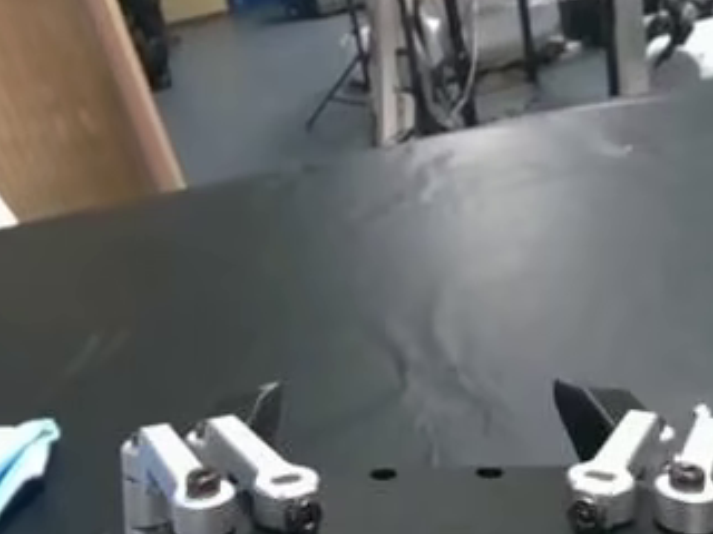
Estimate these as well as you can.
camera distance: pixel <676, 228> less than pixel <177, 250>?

yes

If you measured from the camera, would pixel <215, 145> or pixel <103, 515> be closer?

pixel <103, 515>

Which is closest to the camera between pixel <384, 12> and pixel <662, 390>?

pixel <662, 390>

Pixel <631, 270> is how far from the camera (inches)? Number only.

15.3

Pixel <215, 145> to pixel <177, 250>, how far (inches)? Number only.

125.5

